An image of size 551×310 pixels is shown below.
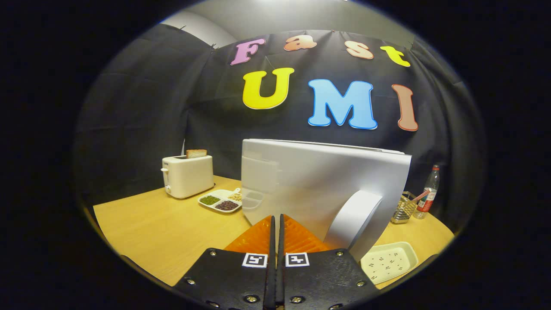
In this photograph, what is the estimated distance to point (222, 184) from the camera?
0.652 meters

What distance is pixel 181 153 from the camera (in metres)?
0.844

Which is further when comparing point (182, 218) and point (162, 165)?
point (162, 165)

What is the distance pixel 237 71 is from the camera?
0.726 metres

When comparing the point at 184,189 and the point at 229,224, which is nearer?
the point at 229,224

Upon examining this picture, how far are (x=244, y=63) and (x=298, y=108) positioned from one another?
0.568 metres

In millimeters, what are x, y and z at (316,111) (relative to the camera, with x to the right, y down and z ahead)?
(178, -270, 621)

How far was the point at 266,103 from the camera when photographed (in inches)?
26.92

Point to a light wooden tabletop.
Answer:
[163,227]

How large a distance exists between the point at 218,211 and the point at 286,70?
84.2cm

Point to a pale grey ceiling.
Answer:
[279,14]

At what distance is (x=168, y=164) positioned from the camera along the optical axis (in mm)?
399

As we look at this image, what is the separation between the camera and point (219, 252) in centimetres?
6.3

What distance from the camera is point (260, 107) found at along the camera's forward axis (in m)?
0.695

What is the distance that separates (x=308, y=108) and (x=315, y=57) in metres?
0.419

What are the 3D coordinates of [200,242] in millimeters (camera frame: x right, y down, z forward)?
(-180, 215, 233)

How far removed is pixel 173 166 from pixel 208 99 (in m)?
0.637

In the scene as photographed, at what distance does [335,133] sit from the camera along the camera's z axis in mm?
603

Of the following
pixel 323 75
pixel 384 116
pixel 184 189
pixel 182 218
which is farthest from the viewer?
pixel 323 75
